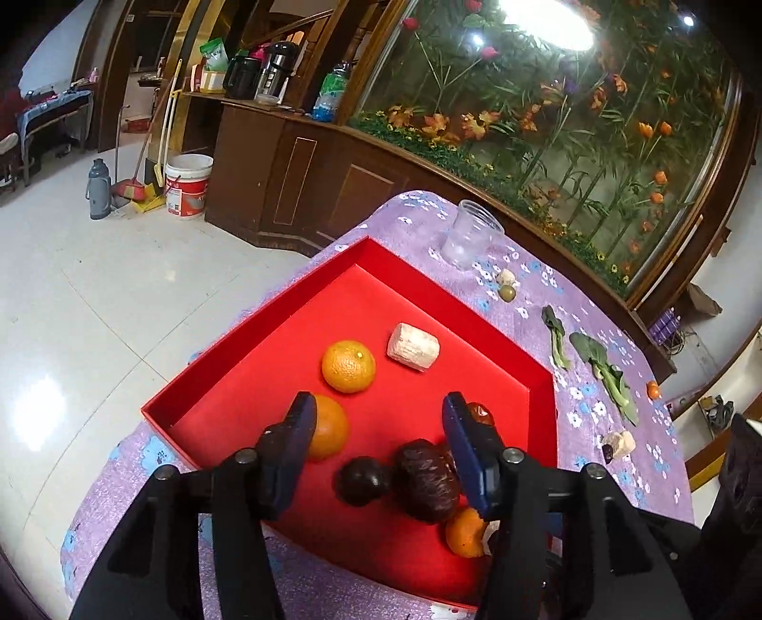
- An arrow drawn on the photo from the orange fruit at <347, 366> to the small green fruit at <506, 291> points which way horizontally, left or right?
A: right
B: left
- A
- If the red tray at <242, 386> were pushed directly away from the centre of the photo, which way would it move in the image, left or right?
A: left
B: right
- A
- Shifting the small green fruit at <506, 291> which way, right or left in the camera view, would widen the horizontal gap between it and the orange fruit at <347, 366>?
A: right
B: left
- A
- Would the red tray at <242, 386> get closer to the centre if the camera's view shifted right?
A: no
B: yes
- A
